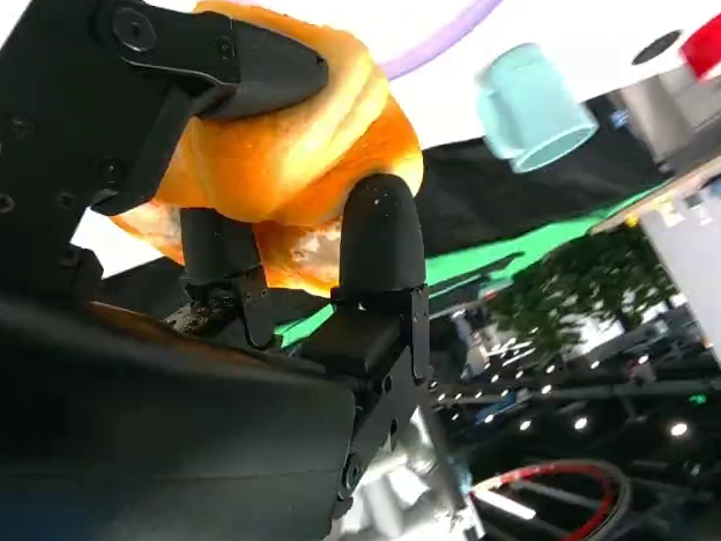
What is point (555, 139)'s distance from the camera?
400mm

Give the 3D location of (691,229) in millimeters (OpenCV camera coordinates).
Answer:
(1495, -186, 2017)

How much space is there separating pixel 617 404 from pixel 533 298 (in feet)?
4.736

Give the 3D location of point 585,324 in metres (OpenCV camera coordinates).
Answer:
(1.839, 0.441, 3.675)

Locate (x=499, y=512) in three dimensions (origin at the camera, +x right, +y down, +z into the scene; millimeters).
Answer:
(1234, 2153, 3961)

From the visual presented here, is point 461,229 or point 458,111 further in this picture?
point 461,229

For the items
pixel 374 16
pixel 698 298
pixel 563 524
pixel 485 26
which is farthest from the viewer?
pixel 563 524

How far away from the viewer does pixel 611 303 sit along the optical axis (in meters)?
3.554

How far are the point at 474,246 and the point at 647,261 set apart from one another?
328.4 centimetres

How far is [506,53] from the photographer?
1.344 feet

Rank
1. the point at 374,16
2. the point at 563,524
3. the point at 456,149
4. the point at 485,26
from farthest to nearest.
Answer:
the point at 563,524 > the point at 456,149 > the point at 485,26 > the point at 374,16

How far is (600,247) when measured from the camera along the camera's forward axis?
361.9 cm

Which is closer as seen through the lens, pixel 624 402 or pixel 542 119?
pixel 542 119

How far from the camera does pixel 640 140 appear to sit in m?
1.019

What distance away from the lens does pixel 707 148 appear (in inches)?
67.61

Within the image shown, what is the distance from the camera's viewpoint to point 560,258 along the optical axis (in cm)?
379.1

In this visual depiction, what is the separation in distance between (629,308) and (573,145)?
3.602 m

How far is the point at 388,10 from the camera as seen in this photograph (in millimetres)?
284

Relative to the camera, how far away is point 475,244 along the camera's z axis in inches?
32.38

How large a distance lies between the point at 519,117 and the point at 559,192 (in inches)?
22.81

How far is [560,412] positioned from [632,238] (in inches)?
75.61

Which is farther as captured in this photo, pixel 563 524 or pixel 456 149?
pixel 563 524
